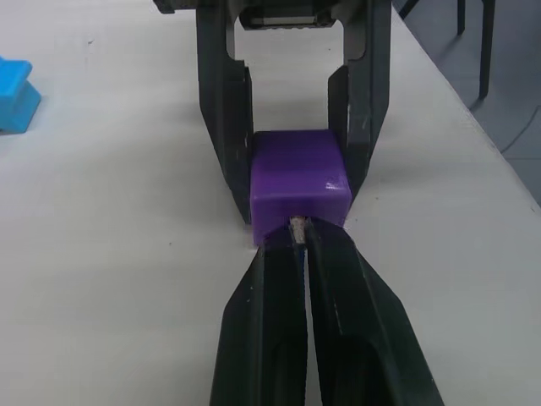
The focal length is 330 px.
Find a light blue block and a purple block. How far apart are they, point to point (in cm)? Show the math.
Light blue block: pixel (19, 97), depth: about 15.6 cm
Purple block: pixel (299, 179), depth: about 9.9 cm
Difference across the image: about 13.5 cm
Depth difference = 15.6 - 9.9 = 5.7 cm
Total distance = sqrt(difference across the image^2 + depth difference^2) = sqrt(13.5^2 + 5.7^2) = 14.7 cm
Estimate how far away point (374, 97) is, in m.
0.101
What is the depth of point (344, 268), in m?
0.071
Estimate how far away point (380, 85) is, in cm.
10.1
